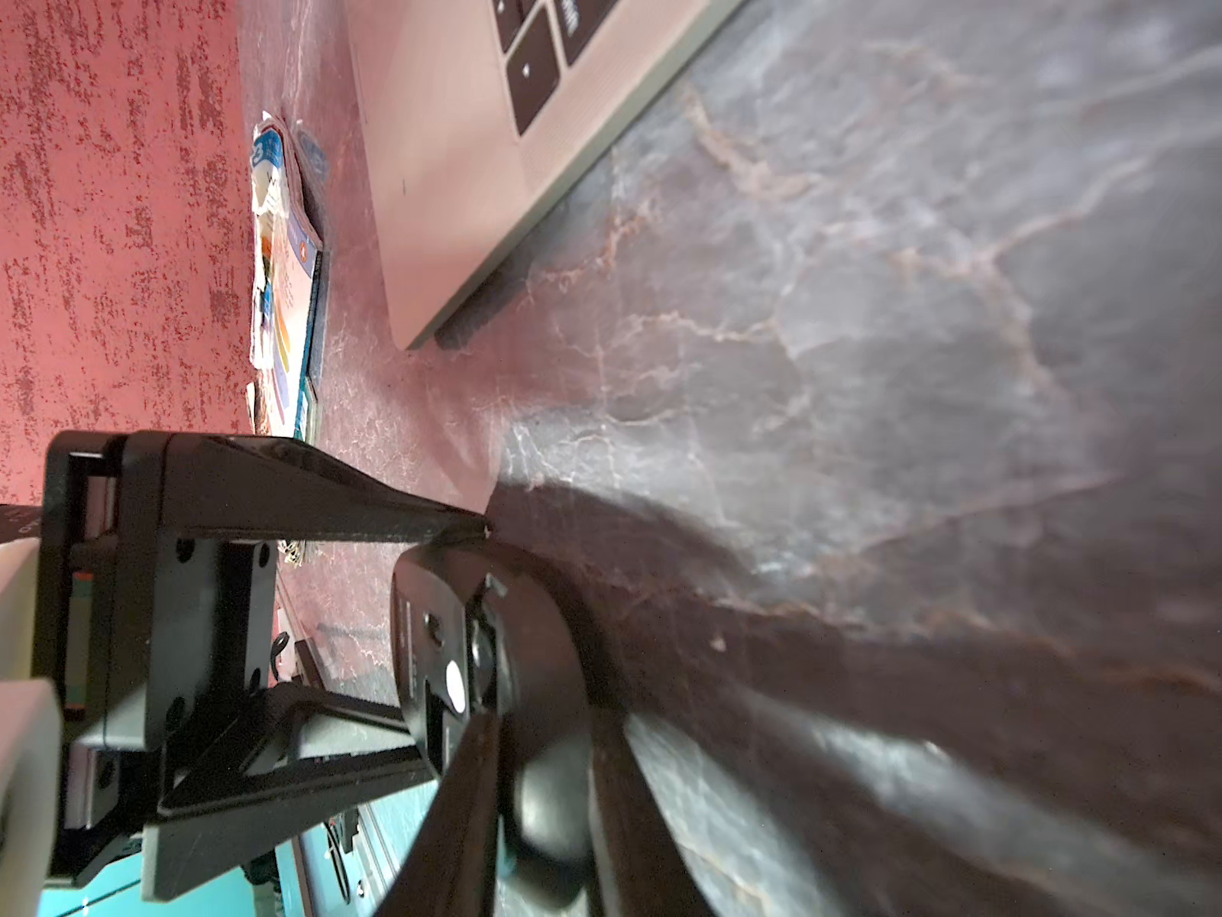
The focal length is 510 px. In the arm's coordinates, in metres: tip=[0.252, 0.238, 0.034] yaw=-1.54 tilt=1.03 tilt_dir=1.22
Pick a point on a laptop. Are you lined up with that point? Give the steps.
Laptop: pixel (501, 90)
Where the gripper would land if it went straight down: (643, 695)
Gap right in the picture ≈ -0.038 m
Gap up in the picture ≈ 0.122 m
Picture right, in the arm's axes = (cos(yaw), sin(yaw)) = (cos(-1.54), sin(-1.54)) = (0.031, -1.000)
Picture up, in the arm's axes = (-sin(yaw), cos(yaw)) = (1.000, 0.031)
Move = gap right * picture right + gap up * picture up = -0.038 * (0.031, -1.000) + 0.122 * (1.000, 0.031) = (0.121, 0.042) m
Target = tip + move = (0.252, 0.238) + (0.121, 0.042) = (0.373, 0.280) m
Length of the move = sqrt(0.121^2 + 0.042^2) = 0.128 m
Lined up (within 0.02 m)? 0.128 >= 0.02, so no
